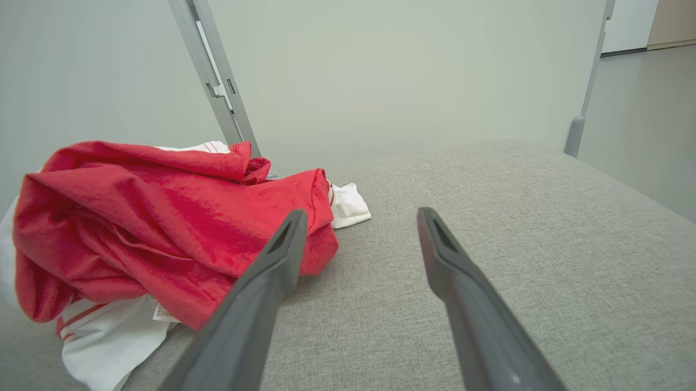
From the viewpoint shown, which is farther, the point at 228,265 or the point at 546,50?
the point at 546,50

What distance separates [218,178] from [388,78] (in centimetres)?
57.1

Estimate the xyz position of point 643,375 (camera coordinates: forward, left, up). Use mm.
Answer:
(151, -175, -107)

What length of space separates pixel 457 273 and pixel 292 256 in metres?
0.05

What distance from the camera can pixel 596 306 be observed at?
18.9 centimetres

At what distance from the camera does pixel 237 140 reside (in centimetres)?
73.4

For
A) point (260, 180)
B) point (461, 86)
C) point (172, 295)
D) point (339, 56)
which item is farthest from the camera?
point (461, 86)

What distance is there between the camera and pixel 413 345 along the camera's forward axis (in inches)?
7.42

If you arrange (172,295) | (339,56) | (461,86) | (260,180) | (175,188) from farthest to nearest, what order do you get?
(461,86), (339,56), (260,180), (175,188), (172,295)

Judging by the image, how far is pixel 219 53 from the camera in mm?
633

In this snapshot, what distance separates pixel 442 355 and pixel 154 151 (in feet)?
0.82

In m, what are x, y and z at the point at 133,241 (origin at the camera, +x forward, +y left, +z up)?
(0.184, 0.144, -0.031)

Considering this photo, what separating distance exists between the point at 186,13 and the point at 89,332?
656 millimetres

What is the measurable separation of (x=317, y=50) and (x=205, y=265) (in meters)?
0.60

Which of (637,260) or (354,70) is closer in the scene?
(637,260)

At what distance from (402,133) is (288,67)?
339mm

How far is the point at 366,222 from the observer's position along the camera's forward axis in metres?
0.30

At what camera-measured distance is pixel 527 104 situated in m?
0.75

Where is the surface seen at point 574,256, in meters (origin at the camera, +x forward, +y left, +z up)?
(0.227, -0.191, -0.051)

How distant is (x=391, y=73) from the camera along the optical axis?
682mm

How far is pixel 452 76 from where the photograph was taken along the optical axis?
0.70 m

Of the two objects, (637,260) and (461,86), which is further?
(461,86)

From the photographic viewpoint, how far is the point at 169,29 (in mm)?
600
